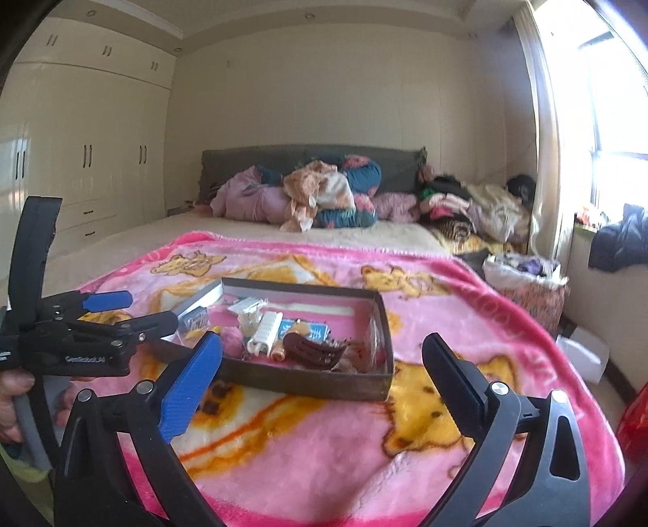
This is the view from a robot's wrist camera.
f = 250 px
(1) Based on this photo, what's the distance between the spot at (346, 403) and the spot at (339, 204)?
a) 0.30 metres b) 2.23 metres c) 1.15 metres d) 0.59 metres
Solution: c
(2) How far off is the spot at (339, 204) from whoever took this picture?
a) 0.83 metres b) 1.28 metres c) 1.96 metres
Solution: b
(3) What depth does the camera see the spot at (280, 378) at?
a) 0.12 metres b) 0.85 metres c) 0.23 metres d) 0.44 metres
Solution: c
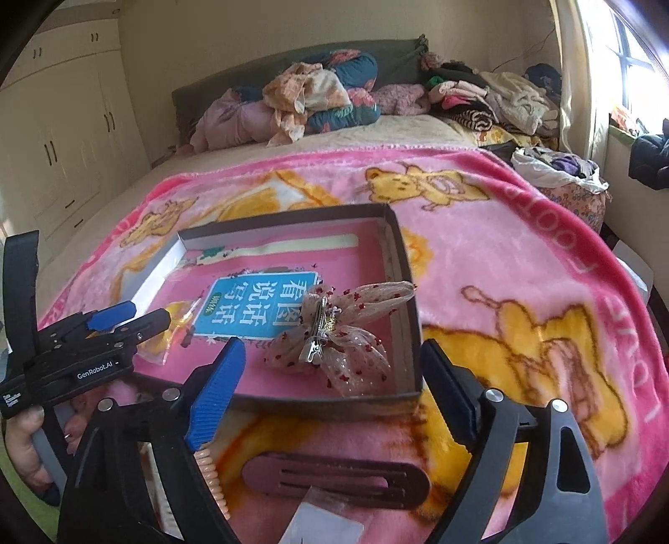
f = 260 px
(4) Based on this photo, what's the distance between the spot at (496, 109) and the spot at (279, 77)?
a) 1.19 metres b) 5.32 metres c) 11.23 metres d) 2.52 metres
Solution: a
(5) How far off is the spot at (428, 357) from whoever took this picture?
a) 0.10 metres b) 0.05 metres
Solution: a
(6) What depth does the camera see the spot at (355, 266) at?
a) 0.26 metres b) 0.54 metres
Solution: a
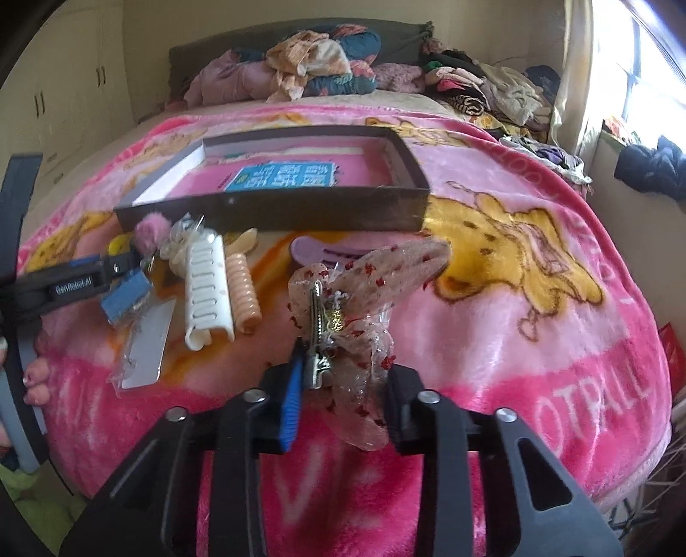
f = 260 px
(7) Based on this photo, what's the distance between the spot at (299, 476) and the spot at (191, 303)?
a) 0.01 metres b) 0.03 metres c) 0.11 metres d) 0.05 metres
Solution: c
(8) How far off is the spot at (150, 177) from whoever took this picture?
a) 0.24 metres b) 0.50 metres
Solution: a
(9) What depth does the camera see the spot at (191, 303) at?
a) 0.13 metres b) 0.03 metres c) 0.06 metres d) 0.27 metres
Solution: a
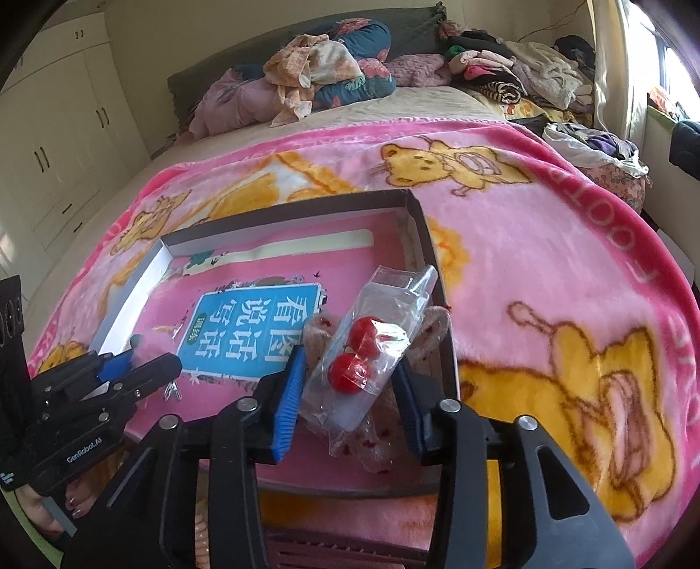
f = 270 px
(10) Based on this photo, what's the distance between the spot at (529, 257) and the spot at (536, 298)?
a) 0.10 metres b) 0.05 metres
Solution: b
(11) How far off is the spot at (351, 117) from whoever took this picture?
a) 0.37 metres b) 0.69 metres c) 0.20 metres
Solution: b
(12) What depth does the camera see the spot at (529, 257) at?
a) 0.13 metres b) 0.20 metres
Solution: b
